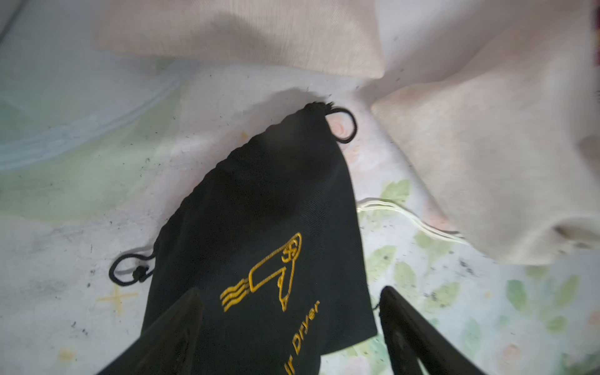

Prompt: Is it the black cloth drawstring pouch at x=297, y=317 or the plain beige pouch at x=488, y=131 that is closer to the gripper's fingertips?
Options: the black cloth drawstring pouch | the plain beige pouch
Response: the black cloth drawstring pouch

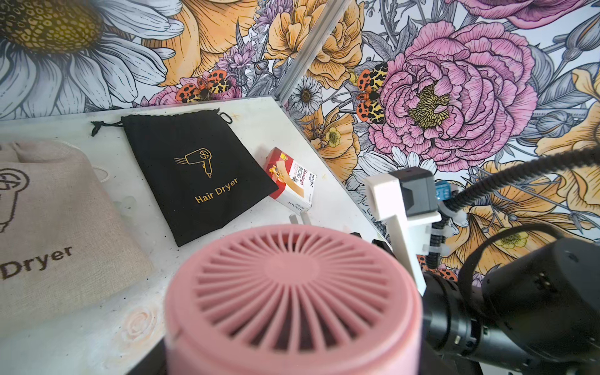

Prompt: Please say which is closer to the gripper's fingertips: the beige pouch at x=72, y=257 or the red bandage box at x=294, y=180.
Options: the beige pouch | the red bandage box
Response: the beige pouch

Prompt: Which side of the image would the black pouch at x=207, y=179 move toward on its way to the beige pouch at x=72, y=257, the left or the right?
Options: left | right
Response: left

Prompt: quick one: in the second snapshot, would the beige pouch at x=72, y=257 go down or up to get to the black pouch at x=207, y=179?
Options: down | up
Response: up

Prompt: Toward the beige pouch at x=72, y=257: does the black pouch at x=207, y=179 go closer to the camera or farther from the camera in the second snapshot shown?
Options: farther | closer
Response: closer

